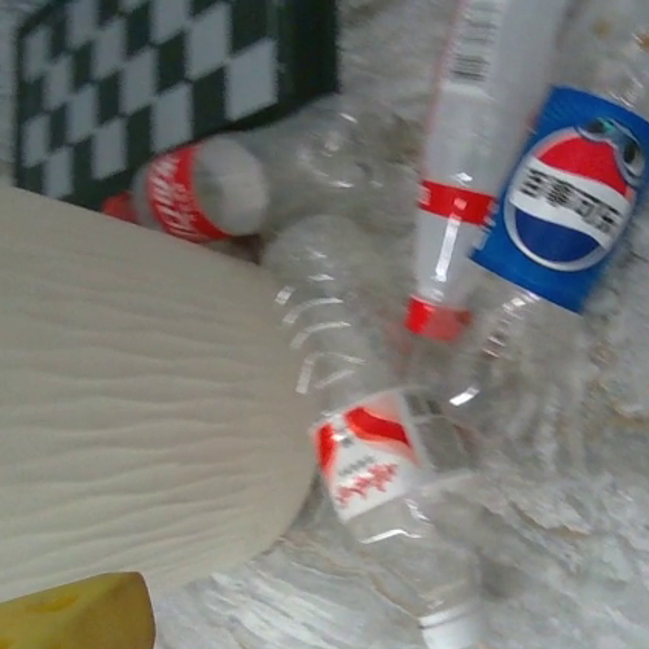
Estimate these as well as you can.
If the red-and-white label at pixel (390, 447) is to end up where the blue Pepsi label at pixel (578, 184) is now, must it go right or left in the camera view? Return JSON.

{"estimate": "right"}

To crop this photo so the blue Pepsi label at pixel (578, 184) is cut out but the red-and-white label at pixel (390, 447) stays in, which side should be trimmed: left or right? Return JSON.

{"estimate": "right"}

